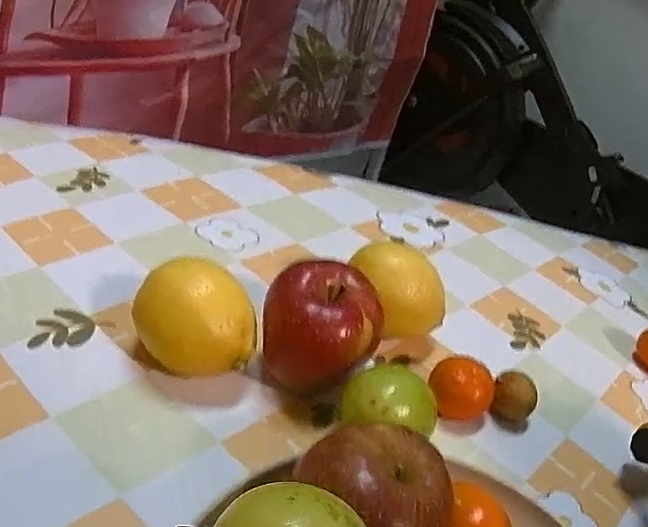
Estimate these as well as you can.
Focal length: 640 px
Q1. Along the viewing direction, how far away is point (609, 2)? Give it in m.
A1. 1.403 m

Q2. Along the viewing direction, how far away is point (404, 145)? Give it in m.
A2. 1.574 m

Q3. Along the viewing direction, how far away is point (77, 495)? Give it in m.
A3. 0.241 m

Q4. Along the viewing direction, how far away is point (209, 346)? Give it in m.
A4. 0.291 m

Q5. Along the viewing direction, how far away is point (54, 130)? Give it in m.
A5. 0.529 m

